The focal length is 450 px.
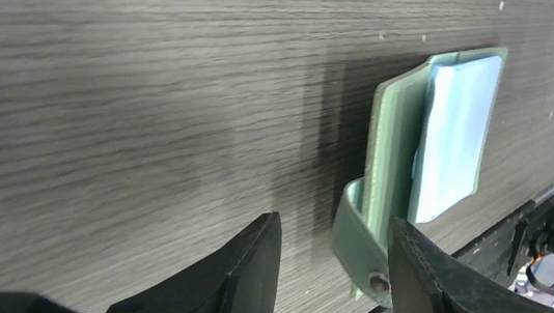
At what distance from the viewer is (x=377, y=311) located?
0.963ft

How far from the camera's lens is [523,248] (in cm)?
45.2

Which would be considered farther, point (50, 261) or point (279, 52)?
point (279, 52)

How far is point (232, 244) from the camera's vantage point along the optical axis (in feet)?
0.372

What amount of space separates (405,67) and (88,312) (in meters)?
0.167

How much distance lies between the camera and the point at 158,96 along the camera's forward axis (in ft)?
0.461

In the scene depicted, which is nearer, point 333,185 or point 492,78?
point 333,185

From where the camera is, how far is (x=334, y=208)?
21.7cm

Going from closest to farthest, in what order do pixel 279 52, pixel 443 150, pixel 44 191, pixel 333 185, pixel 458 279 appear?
pixel 458 279
pixel 44 191
pixel 279 52
pixel 333 185
pixel 443 150

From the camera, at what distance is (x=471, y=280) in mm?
83

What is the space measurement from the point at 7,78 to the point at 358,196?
13.3 cm

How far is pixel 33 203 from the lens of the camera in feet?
0.423

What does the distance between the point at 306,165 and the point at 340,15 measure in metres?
0.063

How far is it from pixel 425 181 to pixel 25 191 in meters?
0.182

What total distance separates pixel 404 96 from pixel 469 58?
0.258 ft

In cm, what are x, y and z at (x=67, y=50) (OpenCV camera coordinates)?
(-5.2, -2.7, 12.1)

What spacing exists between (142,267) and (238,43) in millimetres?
82

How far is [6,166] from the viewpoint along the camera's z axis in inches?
4.81

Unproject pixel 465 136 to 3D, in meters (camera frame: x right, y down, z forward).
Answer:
(0.112, -0.012, 0.253)

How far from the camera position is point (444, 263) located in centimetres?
9.4

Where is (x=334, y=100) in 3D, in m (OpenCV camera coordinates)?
(0.025, -0.024, 0.190)

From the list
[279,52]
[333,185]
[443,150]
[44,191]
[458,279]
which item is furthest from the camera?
[443,150]

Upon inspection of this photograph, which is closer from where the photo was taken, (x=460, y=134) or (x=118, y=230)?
(x=118, y=230)
